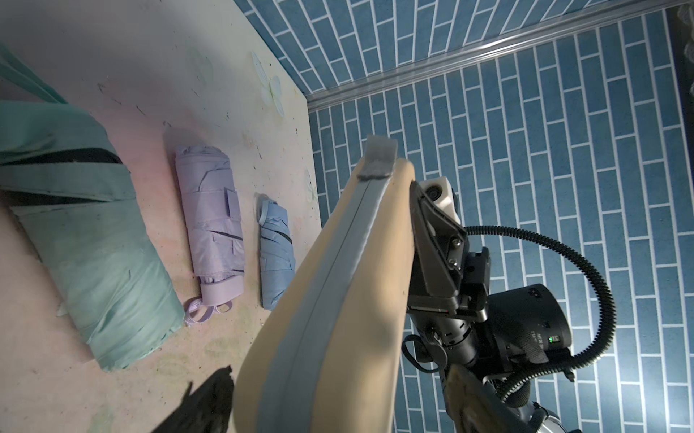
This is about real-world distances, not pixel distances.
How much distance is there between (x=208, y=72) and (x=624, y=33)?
2.826 ft

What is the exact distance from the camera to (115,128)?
0.203 meters

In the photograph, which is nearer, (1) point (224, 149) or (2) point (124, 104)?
(2) point (124, 104)

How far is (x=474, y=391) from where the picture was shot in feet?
0.254

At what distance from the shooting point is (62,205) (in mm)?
144

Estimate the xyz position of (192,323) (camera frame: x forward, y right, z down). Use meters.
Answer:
(0.249, -0.150, 0.088)

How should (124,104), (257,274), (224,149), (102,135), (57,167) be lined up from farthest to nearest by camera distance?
(257,274)
(224,149)
(124,104)
(102,135)
(57,167)

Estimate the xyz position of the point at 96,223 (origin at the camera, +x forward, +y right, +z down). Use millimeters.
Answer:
(154, -153, -6)

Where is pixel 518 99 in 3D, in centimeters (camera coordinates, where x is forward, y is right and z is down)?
(59.9, 44.2, -30.7)

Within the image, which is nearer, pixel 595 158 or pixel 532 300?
pixel 532 300

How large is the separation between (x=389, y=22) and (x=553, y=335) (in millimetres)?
582

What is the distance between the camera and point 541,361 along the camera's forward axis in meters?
0.208

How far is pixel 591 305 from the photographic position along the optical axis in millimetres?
566

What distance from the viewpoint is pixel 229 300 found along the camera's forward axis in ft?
0.884

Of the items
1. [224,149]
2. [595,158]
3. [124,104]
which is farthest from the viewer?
[595,158]

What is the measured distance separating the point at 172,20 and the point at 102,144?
0.647 ft

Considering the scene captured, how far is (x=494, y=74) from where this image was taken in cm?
61.1

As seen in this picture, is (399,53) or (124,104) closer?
(124,104)

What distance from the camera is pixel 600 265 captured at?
0.560m

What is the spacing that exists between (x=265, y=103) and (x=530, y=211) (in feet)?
2.127

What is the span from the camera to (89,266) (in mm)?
151

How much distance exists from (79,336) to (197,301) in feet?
0.304

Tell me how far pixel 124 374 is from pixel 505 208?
739 millimetres
